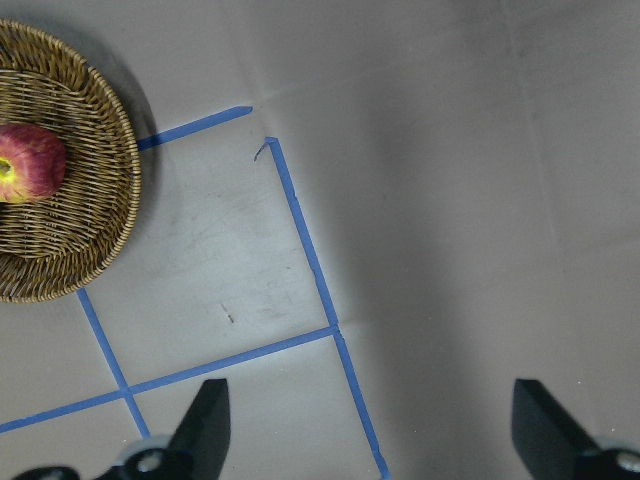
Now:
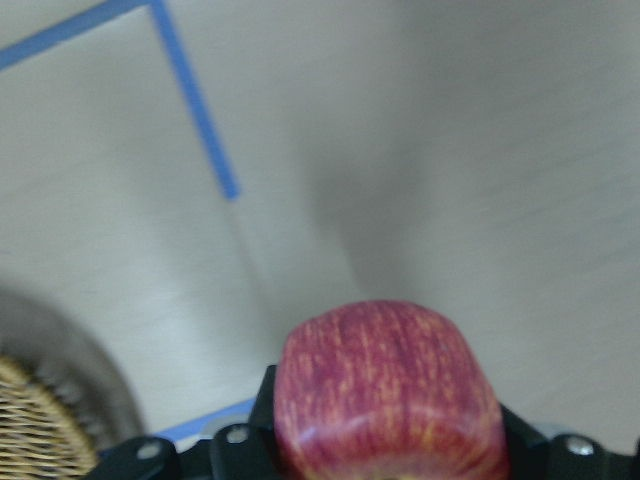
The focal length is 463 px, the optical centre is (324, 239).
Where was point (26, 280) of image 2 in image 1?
[67, 19]
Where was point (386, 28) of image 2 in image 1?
out of view
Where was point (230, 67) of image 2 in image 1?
out of view
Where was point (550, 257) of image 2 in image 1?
[396, 32]
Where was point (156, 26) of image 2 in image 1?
out of view
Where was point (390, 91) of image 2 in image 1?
out of view
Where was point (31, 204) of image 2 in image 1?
out of view
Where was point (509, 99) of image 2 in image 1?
out of view
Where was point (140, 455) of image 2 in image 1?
on the gripper
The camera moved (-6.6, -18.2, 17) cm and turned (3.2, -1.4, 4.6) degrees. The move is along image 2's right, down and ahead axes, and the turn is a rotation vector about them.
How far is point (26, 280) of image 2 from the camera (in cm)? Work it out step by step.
In image 1: (67, 19)
Lens distortion: small
Corrected for the turn = (67, 19) rotated by (-3.2, 1.4, -4.6) degrees = (72, 72)
Disparity in y = 72 - 280 = -208 px
Pixels from centre = 72 - 239 = -167 px
Depth = (focal length * move down - pixels from centre * move ahead) / disparity = (463 * (-18.2) - (-167) * 17) / (-208) = (-8426.6 - (-2839)) / (-208) = -5587.6 / (-208) = 26.9 cm
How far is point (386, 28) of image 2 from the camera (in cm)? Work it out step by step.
In image 1: out of view, so can't triangulate
Depth ≈ 24.6 cm
